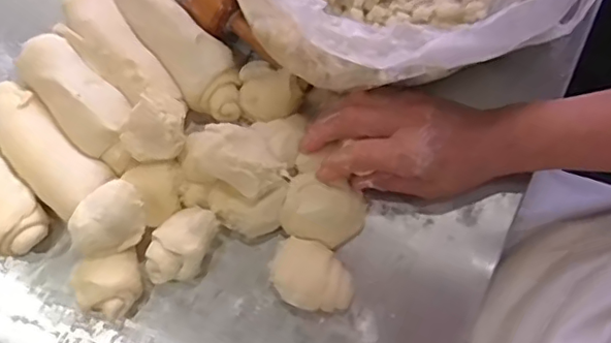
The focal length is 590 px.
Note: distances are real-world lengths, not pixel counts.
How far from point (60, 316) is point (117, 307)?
0.060m

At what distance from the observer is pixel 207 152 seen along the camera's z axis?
0.445 metres

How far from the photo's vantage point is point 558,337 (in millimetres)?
433

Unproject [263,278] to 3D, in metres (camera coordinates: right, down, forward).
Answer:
(-0.034, 0.087, 0.485)

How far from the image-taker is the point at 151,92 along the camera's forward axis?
0.451 meters

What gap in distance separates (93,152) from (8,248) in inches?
3.87

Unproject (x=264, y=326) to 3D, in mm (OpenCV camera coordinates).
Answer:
(-33, 125, 478)

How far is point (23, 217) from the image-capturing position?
0.460 meters

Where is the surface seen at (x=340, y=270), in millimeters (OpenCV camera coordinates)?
(27, 78, 467)

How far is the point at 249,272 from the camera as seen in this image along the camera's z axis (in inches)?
19.16

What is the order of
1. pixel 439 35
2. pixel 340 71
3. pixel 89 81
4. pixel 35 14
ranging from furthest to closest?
pixel 35 14
pixel 89 81
pixel 340 71
pixel 439 35

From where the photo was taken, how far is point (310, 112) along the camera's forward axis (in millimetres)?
510

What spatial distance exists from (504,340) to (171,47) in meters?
0.361

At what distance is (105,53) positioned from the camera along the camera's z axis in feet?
1.610

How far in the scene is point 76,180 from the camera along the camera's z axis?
465 millimetres

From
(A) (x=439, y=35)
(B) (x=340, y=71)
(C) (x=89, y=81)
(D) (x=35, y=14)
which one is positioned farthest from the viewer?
(D) (x=35, y=14)

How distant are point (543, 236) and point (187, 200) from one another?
30.2cm

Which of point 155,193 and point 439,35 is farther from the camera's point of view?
point 155,193

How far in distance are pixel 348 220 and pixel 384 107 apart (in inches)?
3.57

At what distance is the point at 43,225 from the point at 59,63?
13.2cm

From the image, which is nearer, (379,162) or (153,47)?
(379,162)

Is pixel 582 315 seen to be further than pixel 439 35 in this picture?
Yes

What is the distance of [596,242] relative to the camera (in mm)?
477
